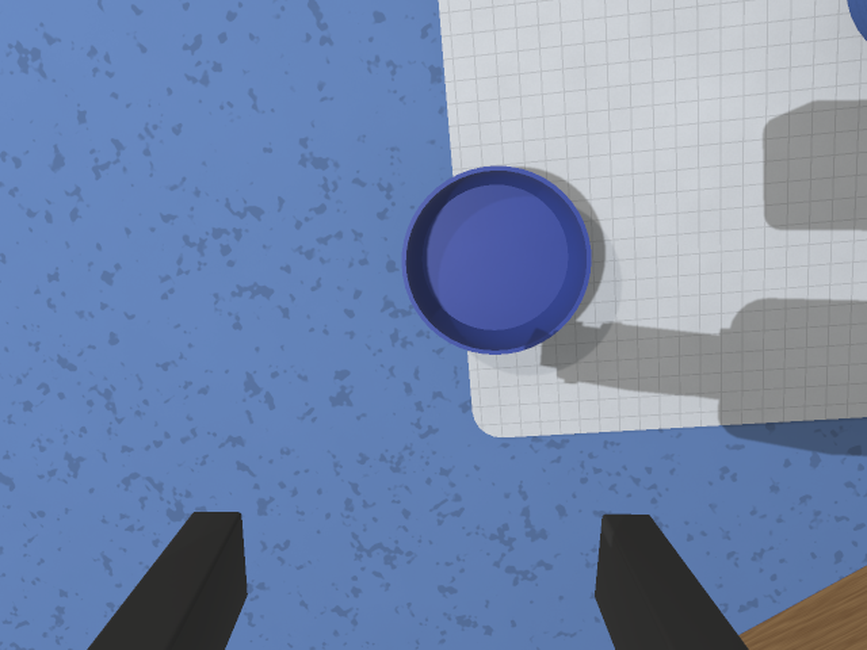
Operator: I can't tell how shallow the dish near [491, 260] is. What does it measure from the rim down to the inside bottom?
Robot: 1.7 cm
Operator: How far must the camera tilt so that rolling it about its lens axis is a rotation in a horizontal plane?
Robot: 12 deg
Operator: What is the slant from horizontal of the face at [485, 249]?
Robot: 0 deg
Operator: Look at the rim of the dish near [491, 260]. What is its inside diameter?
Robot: 7.0 cm
